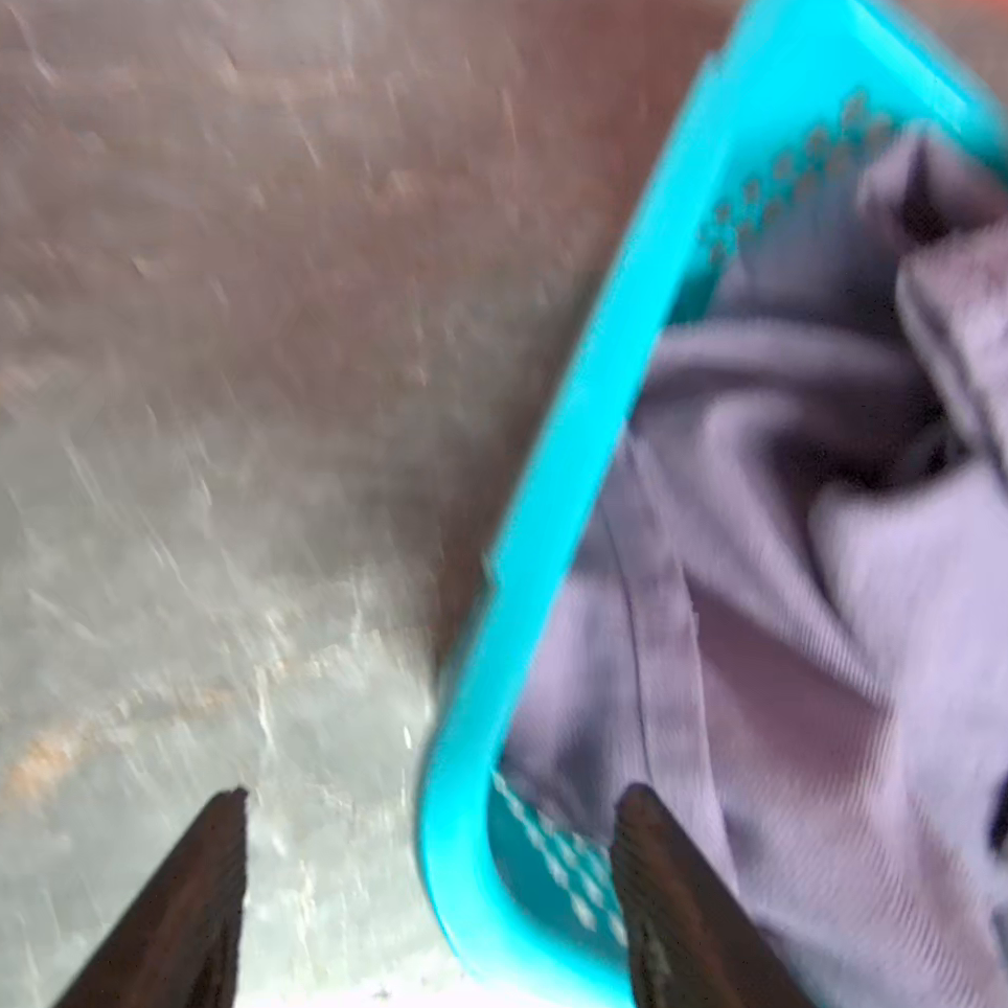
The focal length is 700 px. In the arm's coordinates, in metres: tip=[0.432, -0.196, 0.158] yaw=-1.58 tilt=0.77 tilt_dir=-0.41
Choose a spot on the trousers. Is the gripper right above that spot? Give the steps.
Trousers: at (957, 564)
Going straight down, the gripper lands at: (276, 695)
Error right in the image ≈ 0.176 m
Error up in the image ≈ 0.037 m
Image right, in the arm's axes = (cos(yaw), sin(yaw)) = (cos(-1.58), sin(-1.58)) = (-0.009, -1.000)
Image up, in the arm's axes = (-sin(yaw), cos(yaw)) = (1.000, -0.009)
Move = error right × image right + error up × image up = 0.176 × (-0.009, -1.000) + 0.037 × (1.000, -0.009) = (0.035, -0.176) m
New position = tip + move = (0.432, -0.196) + (0.035, -0.176) = (0.467, -0.372) m
Distance to move = √(0.035² + (-0.176)²) = 0.179 m
Lined up (within 0.02 m)? 0.179 ≥ 0.02, so no
